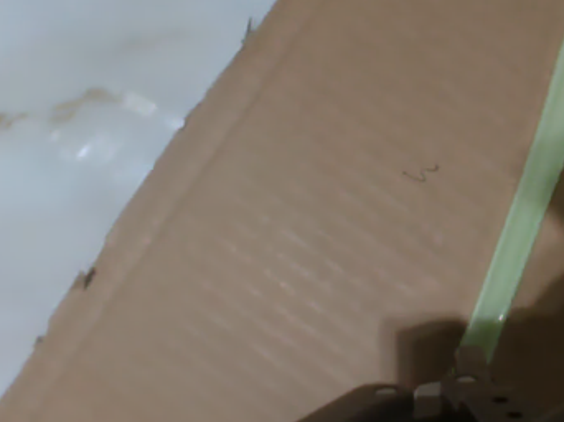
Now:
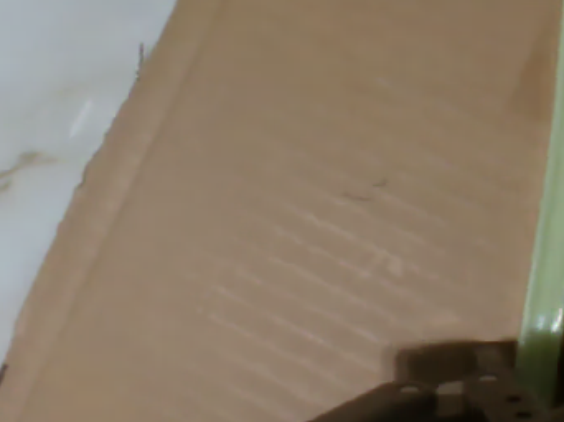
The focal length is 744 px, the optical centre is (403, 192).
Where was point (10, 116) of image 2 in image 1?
[84, 55]
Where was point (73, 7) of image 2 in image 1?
out of view
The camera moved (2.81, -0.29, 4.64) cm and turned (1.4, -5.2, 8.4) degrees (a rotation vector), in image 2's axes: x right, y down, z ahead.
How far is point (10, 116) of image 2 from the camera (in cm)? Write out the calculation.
Match in image 1: (84, 55)
Lens distortion: small
Without the rotation = (84, 55) rotated by (-1.4, 5.2, -8.4) degrees = (147, 119)
Disparity in x = 147 - 10 = 137 px
Pixels from centre = 147 - 403 = -256 px
Depth = (focal length * move right - pixels from centre * move ahead) / disparity = (744 * 2.81 - (-256) * 4.64) / 137 = (2090.64 - (-1187.84)) / 137 = 3278.48 / 137 = 23.9 cm
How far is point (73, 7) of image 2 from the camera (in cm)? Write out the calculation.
Match in image 1: out of view, so can't triangulate
Depth: about 24.1 cm
